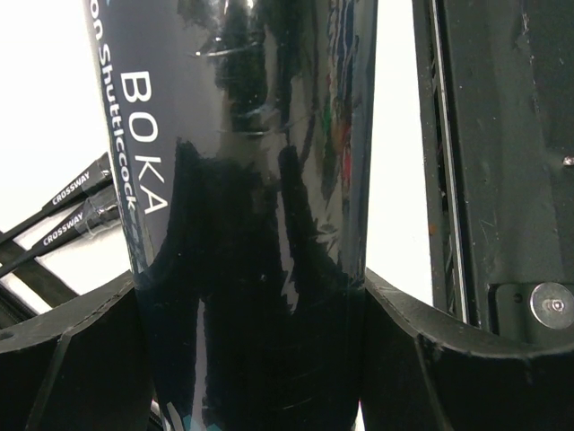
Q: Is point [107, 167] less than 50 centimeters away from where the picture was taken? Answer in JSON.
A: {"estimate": true}
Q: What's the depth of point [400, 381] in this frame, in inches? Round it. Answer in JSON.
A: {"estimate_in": 3}
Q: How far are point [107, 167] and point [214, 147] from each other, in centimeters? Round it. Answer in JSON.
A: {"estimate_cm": 22}
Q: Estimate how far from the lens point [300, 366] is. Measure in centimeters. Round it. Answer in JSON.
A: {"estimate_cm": 9}
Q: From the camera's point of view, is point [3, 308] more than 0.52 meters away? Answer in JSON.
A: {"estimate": false}
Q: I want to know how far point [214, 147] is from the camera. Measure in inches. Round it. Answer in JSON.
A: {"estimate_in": 3}
